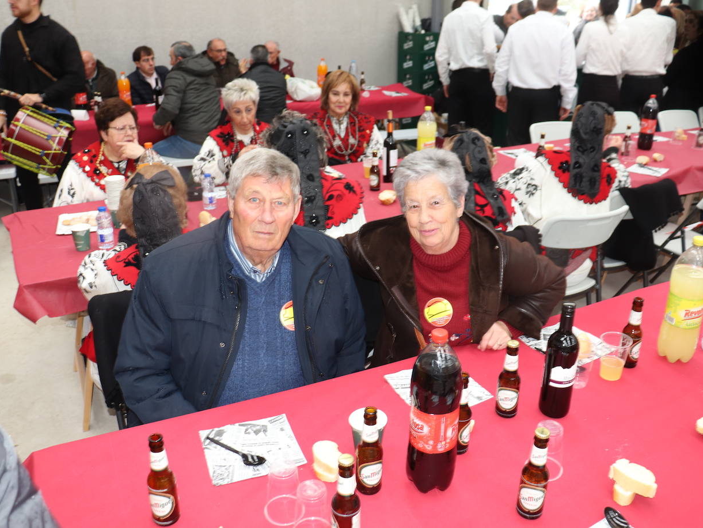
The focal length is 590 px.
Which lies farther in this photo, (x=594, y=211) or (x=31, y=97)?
(x=31, y=97)

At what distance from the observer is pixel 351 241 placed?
2.08 meters

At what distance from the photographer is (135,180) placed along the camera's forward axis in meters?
2.54

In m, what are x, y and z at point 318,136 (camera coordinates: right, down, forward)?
(-0.16, -0.61, 2.83)

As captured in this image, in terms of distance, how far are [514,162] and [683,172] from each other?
1.14m

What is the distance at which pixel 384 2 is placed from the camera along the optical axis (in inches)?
344

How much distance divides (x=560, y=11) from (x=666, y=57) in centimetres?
377

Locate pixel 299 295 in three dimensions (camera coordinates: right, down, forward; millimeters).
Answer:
(-164, 100, 1850)

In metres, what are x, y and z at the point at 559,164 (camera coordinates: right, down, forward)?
(1.14, -0.54, 3.22)

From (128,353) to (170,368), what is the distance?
15 cm

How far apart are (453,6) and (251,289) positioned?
6.63 metres

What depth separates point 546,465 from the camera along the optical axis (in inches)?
49.7

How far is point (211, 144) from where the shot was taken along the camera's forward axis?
3.93 metres

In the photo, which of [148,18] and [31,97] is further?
[148,18]

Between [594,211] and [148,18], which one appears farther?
[148,18]

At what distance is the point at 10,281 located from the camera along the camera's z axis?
435cm

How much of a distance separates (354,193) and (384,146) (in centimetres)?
100

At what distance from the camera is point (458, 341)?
6.32ft

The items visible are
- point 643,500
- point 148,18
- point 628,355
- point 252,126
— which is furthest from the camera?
point 148,18

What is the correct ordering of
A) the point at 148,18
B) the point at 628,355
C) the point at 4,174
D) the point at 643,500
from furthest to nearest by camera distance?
the point at 148,18 > the point at 4,174 > the point at 628,355 > the point at 643,500

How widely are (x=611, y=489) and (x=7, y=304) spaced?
401 centimetres

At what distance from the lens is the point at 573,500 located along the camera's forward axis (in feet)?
4.19

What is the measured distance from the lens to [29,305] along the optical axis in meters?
2.42
